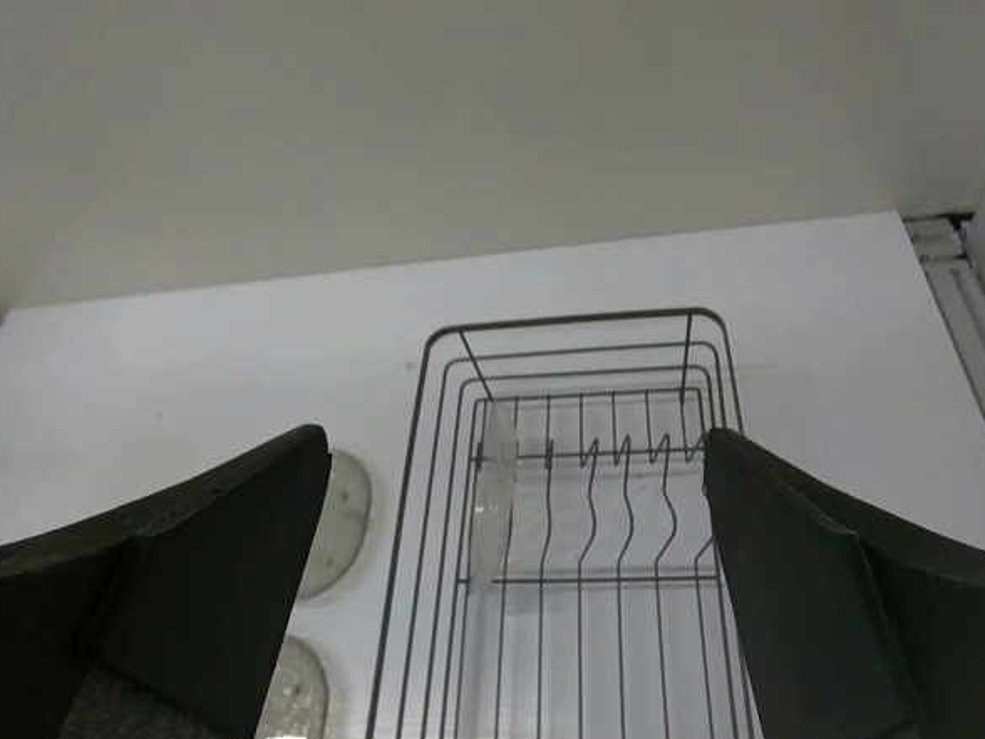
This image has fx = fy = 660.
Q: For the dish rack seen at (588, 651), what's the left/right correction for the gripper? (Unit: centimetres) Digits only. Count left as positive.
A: -4.4
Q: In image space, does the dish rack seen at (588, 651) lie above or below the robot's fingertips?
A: below
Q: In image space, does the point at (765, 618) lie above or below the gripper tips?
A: below
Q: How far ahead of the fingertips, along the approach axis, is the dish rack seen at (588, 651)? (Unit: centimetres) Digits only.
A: 7.1
